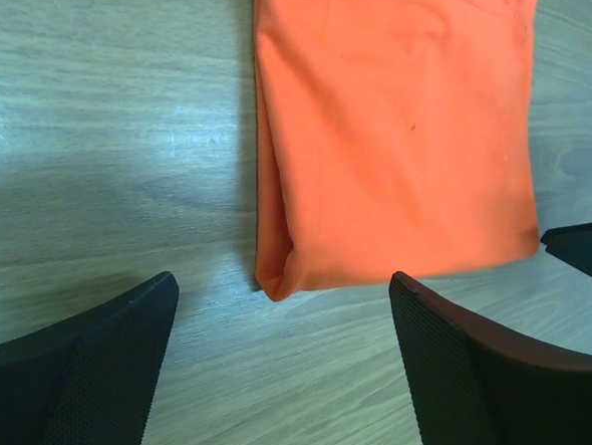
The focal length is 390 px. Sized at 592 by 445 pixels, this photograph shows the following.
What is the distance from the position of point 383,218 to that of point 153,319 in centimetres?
12.7

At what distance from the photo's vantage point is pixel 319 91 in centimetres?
19.0

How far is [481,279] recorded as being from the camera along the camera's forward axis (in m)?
0.306

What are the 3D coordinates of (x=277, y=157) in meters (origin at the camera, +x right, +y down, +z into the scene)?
(-0.008, -0.030, 0.179)

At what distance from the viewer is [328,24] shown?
0.193m

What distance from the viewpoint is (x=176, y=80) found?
0.160 m

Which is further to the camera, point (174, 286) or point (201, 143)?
point (201, 143)

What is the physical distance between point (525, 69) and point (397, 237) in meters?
0.174

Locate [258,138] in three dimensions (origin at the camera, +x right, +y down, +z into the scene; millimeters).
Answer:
(-17, -39, 182)

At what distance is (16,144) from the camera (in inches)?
5.19

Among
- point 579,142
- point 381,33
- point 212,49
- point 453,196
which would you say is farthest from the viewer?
point 579,142

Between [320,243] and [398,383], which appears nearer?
[320,243]

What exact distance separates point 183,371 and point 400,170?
0.148m

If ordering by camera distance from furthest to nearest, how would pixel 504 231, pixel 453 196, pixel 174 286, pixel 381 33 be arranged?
pixel 504 231
pixel 453 196
pixel 381 33
pixel 174 286

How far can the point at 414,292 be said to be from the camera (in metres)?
0.119

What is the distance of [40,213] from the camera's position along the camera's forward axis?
13.7 cm

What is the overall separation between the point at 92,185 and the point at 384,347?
0.626 feet

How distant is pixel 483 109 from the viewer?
0.849ft

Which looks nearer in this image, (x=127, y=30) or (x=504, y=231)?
(x=127, y=30)

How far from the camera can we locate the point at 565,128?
367mm

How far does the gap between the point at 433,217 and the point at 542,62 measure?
8.29 inches

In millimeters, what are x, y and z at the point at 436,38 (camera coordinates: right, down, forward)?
(82, -107, 229)

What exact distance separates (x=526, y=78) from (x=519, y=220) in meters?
0.102
